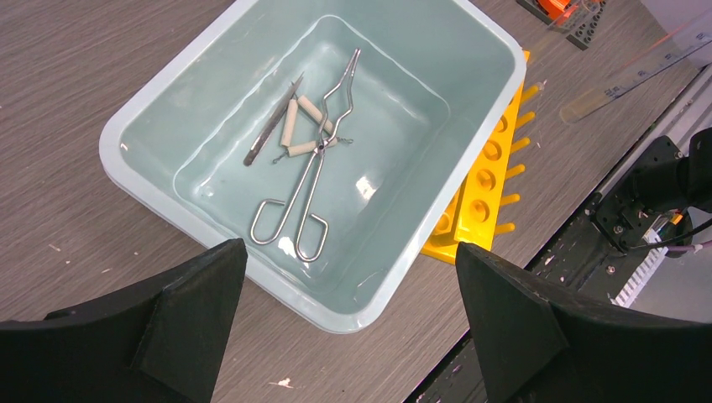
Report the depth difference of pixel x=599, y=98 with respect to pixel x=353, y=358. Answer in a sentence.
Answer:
The gap is 0.119 m.
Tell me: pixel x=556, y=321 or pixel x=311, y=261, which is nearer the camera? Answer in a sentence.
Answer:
Pixel x=556, y=321 sits closer.
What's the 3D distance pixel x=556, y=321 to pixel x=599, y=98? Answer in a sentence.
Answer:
My estimate is 0.533 m.
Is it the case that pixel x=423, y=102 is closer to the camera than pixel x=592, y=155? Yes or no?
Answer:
Yes
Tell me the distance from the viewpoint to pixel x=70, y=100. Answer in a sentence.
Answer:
It's 0.354 m away.
